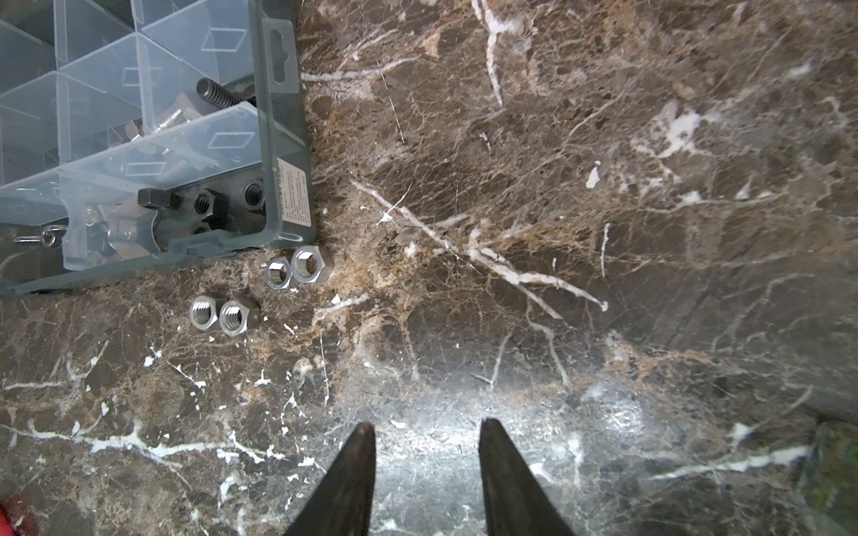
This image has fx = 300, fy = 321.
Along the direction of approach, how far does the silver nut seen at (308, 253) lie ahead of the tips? Approximately 12.5 centimetres.
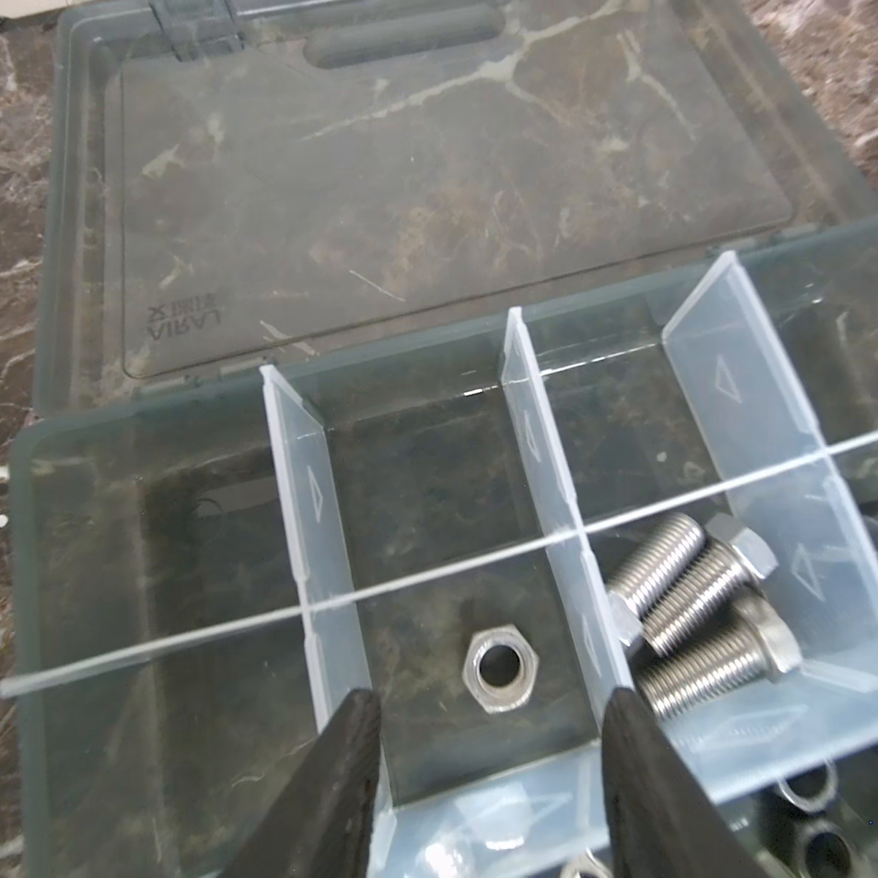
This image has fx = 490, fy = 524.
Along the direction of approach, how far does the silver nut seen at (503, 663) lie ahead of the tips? Approximately 5.8 centimetres.
